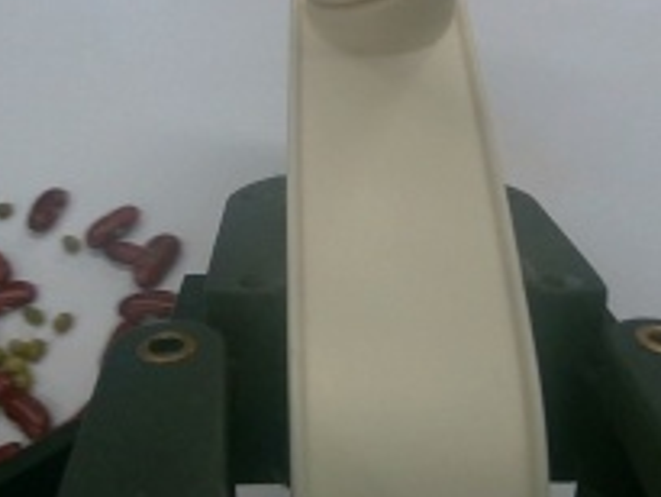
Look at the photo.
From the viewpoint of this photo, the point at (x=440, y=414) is 6.9 cm away.
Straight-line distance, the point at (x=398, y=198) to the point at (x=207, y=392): 3.1 cm.
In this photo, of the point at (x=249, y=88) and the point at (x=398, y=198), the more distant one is the point at (x=249, y=88).
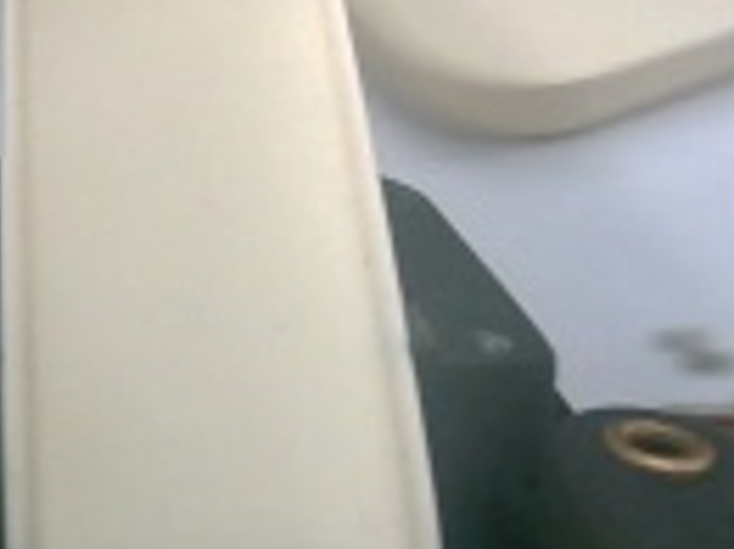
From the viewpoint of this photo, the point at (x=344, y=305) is 7.9 cm away.
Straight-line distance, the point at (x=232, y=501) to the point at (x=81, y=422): 1.0 cm.
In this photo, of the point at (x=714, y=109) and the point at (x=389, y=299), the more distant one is the point at (x=714, y=109).
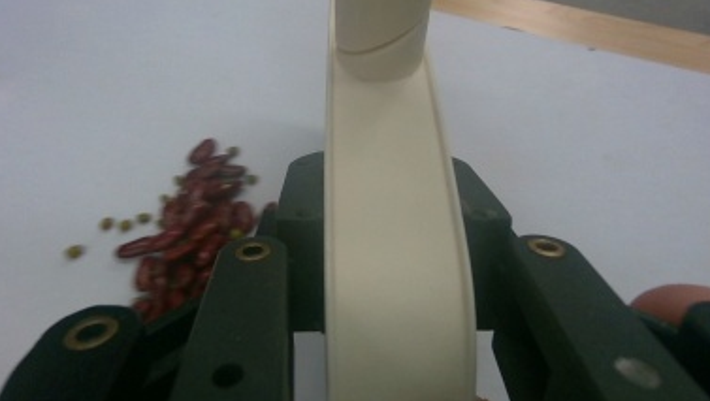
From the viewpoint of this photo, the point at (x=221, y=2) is 28.3 cm away.
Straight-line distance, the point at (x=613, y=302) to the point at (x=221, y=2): 30.1 cm.
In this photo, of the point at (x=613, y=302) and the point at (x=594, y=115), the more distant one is the point at (x=594, y=115).
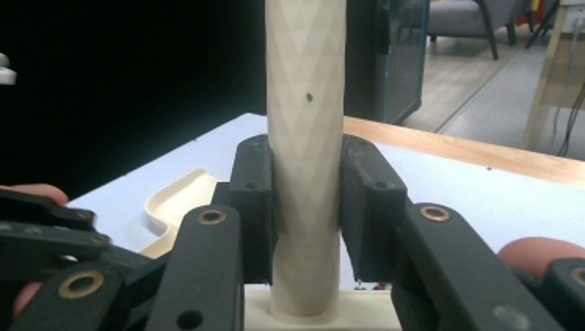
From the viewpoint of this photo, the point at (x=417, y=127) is 196.9 cm away.
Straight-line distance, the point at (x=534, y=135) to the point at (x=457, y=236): 165.8 cm.
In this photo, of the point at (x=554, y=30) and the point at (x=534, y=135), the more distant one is the point at (x=534, y=135).
